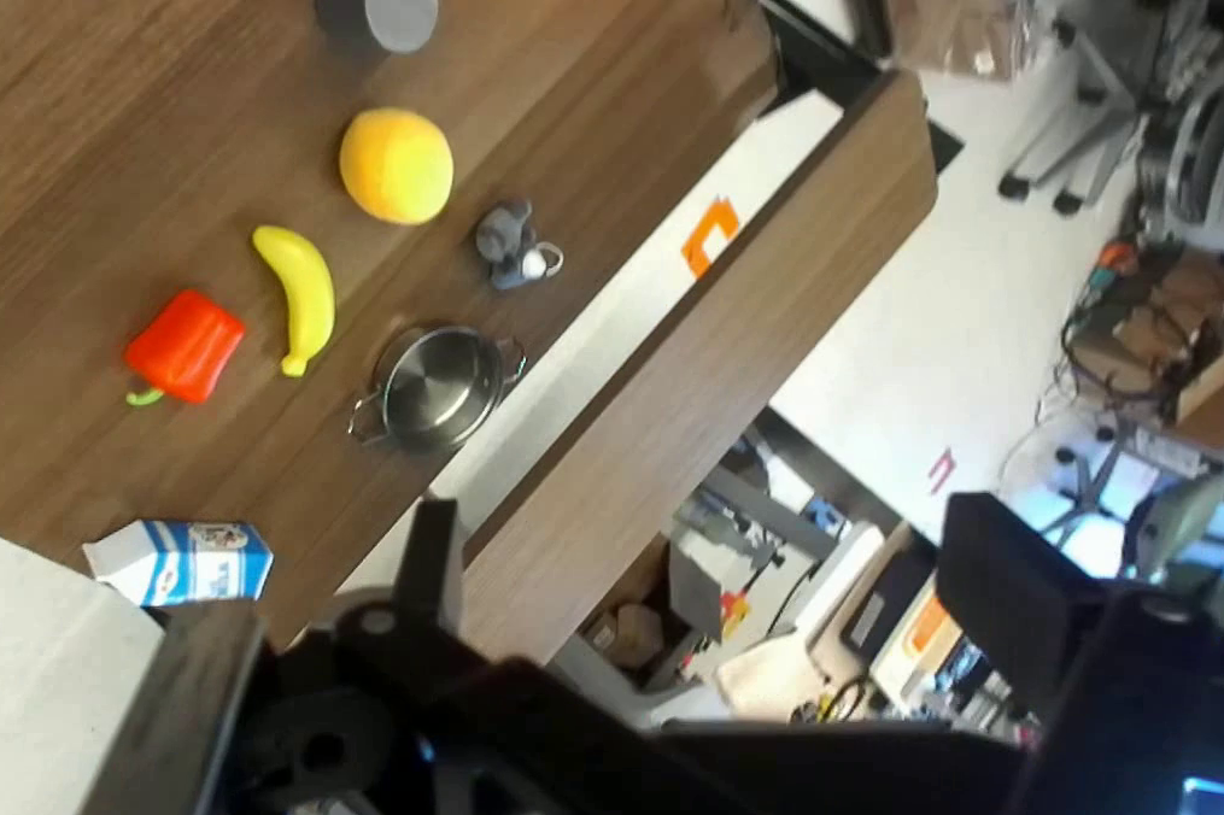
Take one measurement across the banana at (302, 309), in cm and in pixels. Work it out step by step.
Actual size ≈ 8.1 cm
Endpoints: (284, 228), (314, 357)
Size in pixels = √((314 - 284)² + (357 - 228)²) = 132 px
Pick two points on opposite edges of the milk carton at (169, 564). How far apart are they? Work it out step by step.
Actual size ≈ 11.1 cm
Endpoints: (89, 564), (271, 564)
Size in pixels = 271 - 89 = 182 px
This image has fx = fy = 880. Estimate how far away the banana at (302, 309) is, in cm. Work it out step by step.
Depth = focal length · actual size / size in pixels = 880 · 8.1 / 132 = 54.0 cm
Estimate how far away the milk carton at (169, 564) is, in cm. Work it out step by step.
Depth = focal length · actual size / size in pixels = 880 · 11.1 / 182 = 53.7 cm
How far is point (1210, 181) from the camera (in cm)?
250.7
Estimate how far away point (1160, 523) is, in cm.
263.2
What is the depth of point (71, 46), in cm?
42.6
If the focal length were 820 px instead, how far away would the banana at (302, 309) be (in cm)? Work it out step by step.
Depth = focal length · actual size / size in pixels = 820 · 8.1 / 132 = 50.3 cm
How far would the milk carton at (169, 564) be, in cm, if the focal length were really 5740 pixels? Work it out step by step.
Depth = focal length · actual size / size in pixels = 5740 · 11.1 / 182 = 350.1 cm
